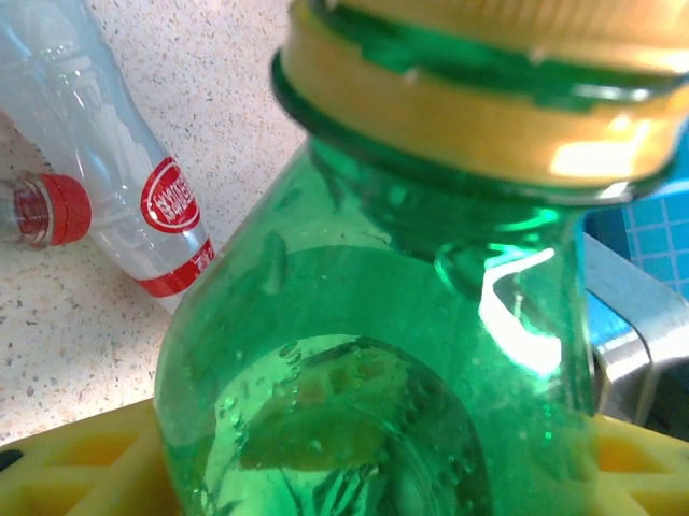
Input: If the goal is to get the white bottle at (66,97) farther from the photo's vertical midline, should I tap its left or right side?
(1) right (2) left
Output: 1
Input: If the red cap at (68,196) were pushed sideways toward the image's nearest edge, would it go left or right?
(1) right (2) left
Output: 2
